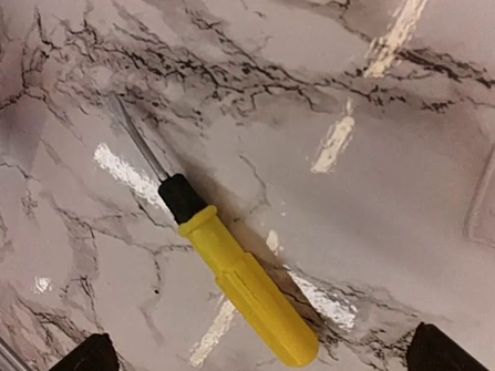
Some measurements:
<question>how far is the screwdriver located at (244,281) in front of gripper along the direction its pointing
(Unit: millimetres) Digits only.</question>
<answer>49</answer>
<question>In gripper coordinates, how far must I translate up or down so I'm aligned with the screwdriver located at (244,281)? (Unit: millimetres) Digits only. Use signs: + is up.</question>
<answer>-20</answer>
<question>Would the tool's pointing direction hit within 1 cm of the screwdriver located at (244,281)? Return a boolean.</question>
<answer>False</answer>
